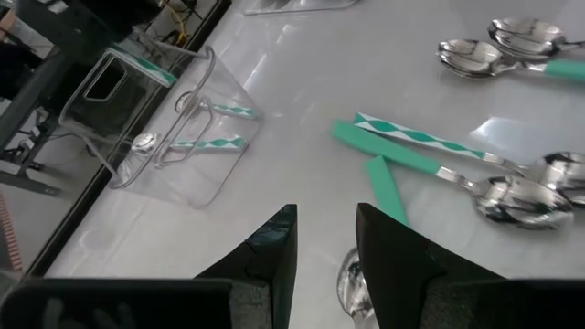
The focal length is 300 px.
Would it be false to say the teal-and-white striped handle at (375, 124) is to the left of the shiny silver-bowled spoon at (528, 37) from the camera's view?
No

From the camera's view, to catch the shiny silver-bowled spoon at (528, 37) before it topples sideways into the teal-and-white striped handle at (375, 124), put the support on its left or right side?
Left

